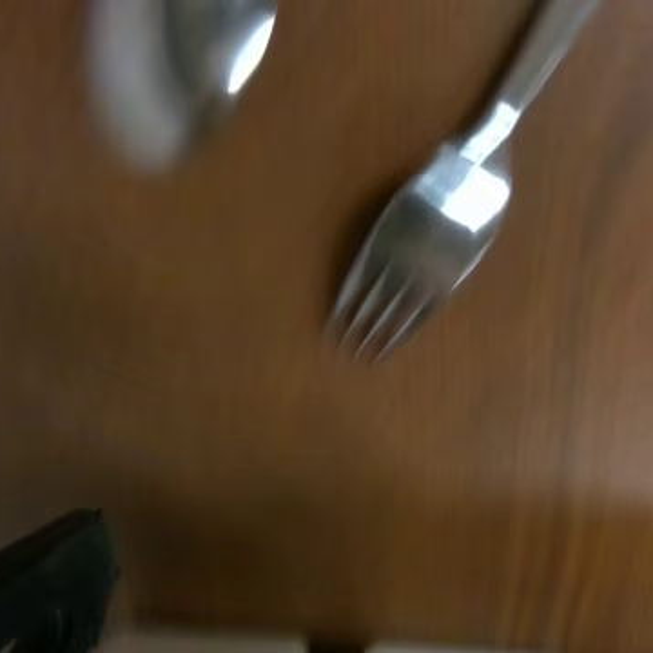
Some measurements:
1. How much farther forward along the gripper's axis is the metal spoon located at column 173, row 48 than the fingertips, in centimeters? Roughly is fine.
approximately 9 centimeters
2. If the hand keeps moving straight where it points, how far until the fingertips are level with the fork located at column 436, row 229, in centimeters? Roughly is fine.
approximately 8 centimeters
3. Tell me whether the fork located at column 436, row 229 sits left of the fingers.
no
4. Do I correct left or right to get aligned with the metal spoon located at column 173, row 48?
left
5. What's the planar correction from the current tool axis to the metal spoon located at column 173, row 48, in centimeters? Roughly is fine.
5 centimeters to the left / 7 centimeters up
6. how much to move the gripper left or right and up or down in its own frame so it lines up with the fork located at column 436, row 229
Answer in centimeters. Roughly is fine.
1 centimeter to the right / 3 centimeters up
